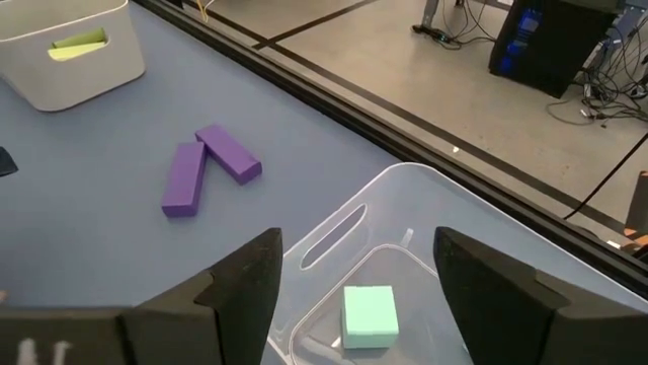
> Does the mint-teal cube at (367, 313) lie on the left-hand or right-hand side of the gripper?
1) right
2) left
1)
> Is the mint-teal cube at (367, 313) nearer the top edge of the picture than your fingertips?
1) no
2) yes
1)
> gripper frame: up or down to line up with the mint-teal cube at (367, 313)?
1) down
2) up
1)
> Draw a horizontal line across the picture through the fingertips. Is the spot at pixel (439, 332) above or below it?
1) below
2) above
1)
